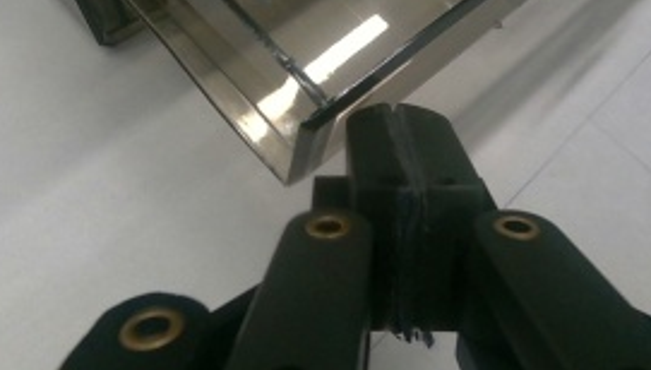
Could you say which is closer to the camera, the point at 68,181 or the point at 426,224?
the point at 426,224

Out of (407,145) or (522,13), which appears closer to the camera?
(407,145)

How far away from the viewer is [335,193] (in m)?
0.09

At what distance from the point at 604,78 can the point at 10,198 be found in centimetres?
18.0

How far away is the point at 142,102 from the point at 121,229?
0.124 feet

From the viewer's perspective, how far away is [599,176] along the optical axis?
0.506 ft

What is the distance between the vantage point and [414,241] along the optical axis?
0.279 feet

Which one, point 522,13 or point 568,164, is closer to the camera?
point 568,164

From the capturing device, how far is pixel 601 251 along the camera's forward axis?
14.5 centimetres

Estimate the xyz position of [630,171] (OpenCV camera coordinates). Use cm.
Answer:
(9.5, -0.4, 15.6)

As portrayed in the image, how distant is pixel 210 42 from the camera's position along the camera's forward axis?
115mm

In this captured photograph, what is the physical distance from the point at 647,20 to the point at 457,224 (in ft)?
0.49

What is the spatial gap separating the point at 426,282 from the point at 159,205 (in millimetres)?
82

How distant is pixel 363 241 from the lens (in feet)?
0.25

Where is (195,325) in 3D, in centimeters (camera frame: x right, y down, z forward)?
(-1.6, 1.7, 6.4)

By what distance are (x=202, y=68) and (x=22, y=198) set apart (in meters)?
0.06

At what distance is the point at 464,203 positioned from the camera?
84mm

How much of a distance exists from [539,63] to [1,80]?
16.2cm

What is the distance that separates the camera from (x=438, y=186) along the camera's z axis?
0.08m

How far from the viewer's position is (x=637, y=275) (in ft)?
0.47

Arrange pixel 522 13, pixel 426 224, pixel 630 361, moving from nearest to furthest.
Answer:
pixel 630 361
pixel 426 224
pixel 522 13

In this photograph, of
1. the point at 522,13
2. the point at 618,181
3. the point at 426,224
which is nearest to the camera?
the point at 426,224

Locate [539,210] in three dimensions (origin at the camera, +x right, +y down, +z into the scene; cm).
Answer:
(6.3, 0.7, 14.8)
